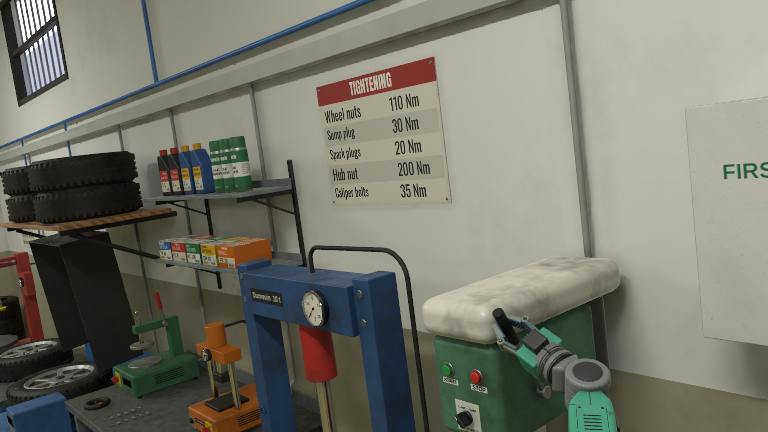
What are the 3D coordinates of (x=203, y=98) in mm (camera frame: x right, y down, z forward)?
(-841, -548, 3108)

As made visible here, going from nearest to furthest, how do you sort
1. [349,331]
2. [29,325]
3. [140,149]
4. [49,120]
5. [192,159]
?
[349,331]
[192,159]
[140,149]
[49,120]
[29,325]

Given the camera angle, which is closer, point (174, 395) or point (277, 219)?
point (277, 219)

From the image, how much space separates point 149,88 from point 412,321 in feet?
7.871

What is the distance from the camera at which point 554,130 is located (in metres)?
1.695

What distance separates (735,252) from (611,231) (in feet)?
1.248

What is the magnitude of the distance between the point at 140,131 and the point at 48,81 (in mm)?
2268

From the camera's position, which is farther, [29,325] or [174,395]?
[29,325]

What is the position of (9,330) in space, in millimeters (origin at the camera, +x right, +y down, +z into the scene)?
(-3826, 1170, 6813)

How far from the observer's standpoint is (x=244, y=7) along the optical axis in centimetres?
273.9

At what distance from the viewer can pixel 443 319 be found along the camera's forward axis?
1.359 m

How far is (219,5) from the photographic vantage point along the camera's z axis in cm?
289.4

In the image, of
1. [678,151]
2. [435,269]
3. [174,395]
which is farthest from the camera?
[174,395]

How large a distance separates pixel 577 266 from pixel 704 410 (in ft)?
1.419

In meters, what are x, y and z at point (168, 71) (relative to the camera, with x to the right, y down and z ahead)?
(-1.102, -0.739, 3.409)

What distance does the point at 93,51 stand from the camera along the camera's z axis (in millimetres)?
4216

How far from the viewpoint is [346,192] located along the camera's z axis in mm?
2410

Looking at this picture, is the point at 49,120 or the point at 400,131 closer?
the point at 400,131

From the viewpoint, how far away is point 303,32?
8.049ft

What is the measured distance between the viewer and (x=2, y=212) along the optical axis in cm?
732.5

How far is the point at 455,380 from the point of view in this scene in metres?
1.391

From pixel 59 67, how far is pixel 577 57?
4623mm

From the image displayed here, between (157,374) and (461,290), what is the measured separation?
93.29 inches
